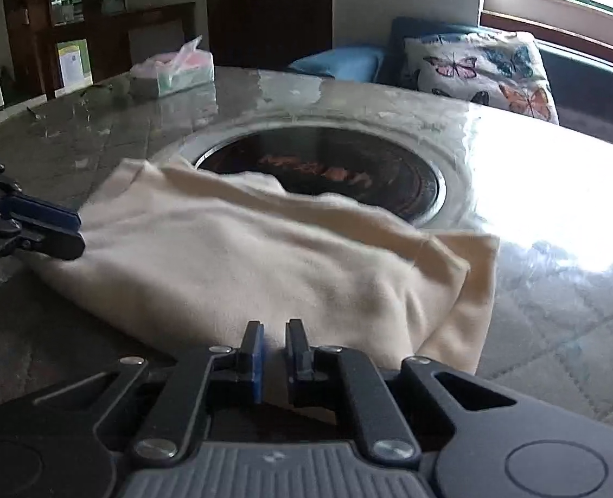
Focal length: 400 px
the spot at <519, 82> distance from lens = 132 centimetres
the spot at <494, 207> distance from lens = 31 centimetres
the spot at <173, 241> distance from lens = 23 centimetres
